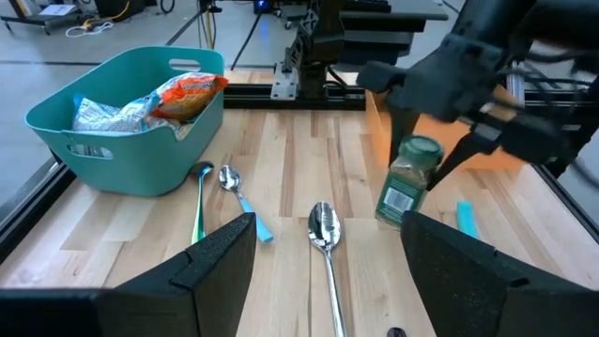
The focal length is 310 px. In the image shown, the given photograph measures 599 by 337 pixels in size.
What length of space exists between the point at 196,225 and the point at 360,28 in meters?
0.866

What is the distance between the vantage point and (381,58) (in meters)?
1.631

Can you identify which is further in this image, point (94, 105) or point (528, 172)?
point (528, 172)

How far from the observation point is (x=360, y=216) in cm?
40.8

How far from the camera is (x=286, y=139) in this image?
540 mm

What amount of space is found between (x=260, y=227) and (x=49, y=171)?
33.8 cm

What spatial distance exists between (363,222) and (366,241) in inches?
1.19

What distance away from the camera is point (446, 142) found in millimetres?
456

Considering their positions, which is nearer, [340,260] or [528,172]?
[340,260]

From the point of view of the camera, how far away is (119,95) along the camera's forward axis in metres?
0.524

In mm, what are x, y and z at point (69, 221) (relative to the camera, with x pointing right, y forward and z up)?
(-303, 399, -69)

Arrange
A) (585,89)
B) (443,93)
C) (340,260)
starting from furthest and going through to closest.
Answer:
(585,89) → (340,260) → (443,93)

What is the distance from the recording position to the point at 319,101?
60.8 centimetres

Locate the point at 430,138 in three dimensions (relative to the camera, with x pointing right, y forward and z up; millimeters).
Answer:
(141, 327, 32)

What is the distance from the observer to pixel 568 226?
393mm

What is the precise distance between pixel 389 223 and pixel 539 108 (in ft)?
1.489

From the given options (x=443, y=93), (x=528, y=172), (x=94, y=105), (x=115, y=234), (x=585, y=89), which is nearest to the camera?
(x=443, y=93)

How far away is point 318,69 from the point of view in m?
0.581

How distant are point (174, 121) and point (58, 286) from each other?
0.251 meters

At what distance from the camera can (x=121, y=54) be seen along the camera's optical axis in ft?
1.729

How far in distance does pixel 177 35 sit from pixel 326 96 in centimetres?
341.1

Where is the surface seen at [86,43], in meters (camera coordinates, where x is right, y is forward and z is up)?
(-2.273, 3.246, 1.335)

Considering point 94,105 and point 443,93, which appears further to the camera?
point 94,105
